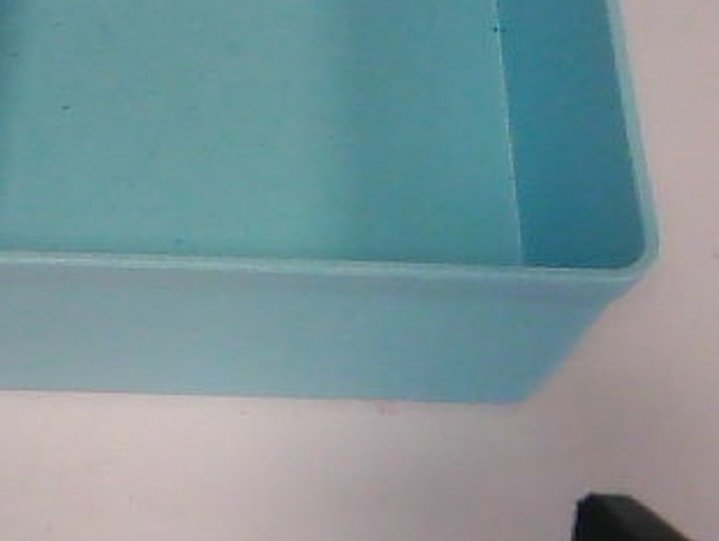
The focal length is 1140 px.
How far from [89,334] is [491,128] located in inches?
7.48

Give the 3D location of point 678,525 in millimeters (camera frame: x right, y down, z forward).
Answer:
(105, 84, 385)

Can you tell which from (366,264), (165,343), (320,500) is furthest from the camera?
(320,500)

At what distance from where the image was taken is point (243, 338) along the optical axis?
341mm

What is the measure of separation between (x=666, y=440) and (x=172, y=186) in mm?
199

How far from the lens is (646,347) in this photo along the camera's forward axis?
0.417 meters

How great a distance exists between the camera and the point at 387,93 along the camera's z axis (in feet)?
1.494

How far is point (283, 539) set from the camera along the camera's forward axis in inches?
14.41

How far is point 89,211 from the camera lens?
0.416m

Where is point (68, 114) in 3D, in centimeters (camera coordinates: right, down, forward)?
(-11.3, -6.1, 43.7)

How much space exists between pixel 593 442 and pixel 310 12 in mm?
208

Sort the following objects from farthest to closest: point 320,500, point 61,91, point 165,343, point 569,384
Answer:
point 61,91, point 569,384, point 320,500, point 165,343

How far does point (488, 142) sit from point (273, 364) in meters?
0.142

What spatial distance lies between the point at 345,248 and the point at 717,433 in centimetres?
14.4

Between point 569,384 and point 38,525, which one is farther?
point 569,384

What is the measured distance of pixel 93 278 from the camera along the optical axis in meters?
0.302

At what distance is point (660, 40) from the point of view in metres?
0.491

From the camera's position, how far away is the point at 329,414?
0.389m

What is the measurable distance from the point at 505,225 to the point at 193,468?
0.147 m

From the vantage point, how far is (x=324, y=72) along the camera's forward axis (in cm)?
45.8

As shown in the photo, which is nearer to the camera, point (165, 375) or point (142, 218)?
point (165, 375)

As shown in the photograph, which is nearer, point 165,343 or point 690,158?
point 165,343

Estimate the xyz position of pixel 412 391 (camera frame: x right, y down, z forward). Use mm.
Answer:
(18, 41, 383)
